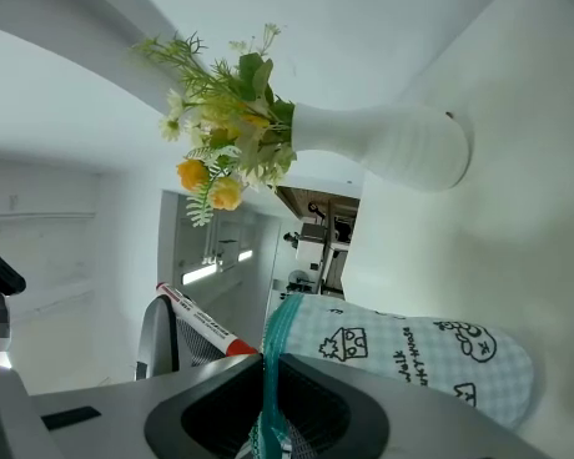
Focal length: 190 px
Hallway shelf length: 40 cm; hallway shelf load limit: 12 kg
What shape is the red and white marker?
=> A long, thin cylinder
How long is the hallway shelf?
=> The hallway shelf is 40 cm long.
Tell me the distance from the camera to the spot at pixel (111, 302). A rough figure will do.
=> ~146 cm.
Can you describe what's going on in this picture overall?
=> The photo is turned on its side and shows a pale surface holding a white container of yellow and white flowers and a checked fabric pouch with cartoon drawings. A dark gripper is at the edge of the view, close to the pouch's teal trim. Behind them is a bright room with white walls, and a red and white marker is also in view.
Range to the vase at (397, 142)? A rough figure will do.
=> ~18 cm.
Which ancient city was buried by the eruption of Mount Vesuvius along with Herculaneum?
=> Pompeii was buried along with Herculaneum in 79 AD.
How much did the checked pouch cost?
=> I can't tell the pouch's price from a photo.
